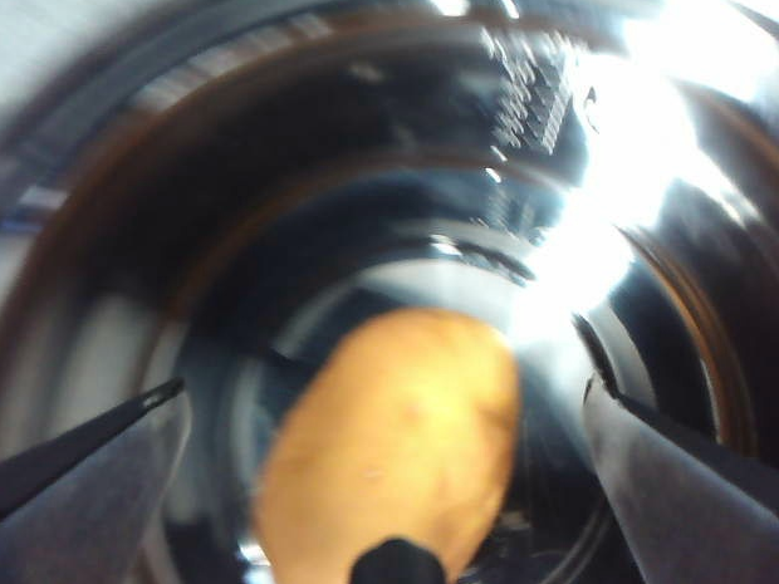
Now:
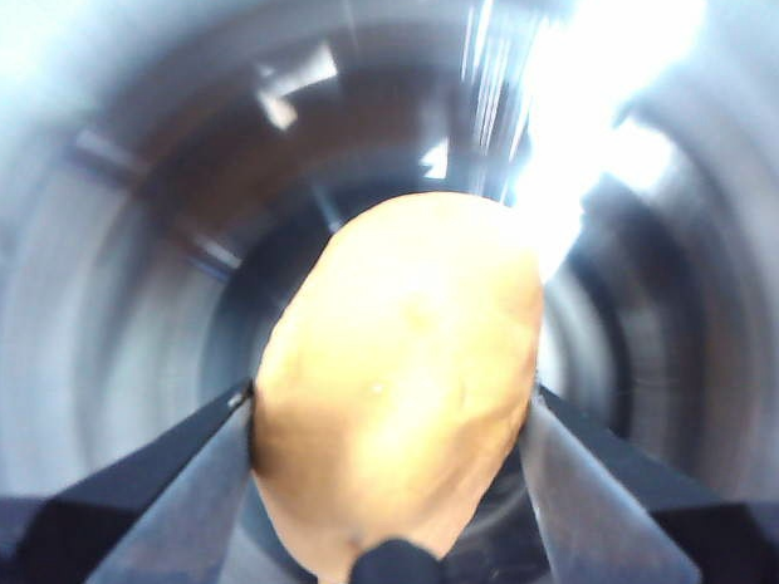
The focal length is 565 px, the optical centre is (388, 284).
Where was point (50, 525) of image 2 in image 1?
on the gripper
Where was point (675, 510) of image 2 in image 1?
on the gripper
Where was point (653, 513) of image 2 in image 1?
on the gripper
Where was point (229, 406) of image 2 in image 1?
on the gripper
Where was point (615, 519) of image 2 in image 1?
on the gripper
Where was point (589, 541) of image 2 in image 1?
on the gripper
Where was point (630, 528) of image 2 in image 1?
on the gripper
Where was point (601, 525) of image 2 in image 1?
on the gripper
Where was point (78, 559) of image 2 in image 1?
on the gripper
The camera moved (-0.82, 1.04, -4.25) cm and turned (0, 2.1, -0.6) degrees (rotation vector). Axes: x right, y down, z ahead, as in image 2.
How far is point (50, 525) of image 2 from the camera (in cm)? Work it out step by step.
In image 1: it moves with the camera, so can't triangulate
Depth ≈ 6.6 cm
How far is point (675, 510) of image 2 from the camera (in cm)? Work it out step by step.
In image 1: it moves with the camera, so can't triangulate
Depth ≈ 8.1 cm
